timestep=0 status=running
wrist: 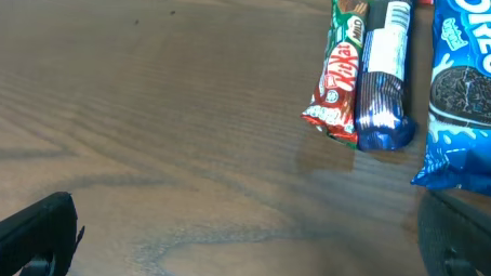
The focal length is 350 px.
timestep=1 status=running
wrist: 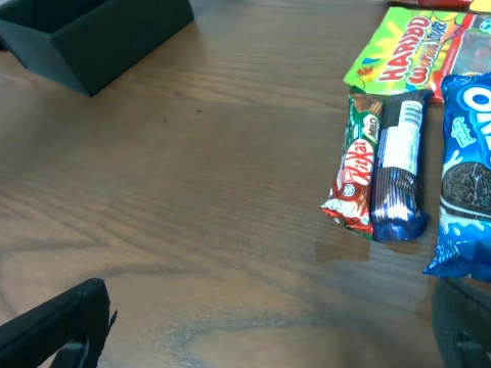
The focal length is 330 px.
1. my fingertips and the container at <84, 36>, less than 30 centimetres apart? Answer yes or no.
No
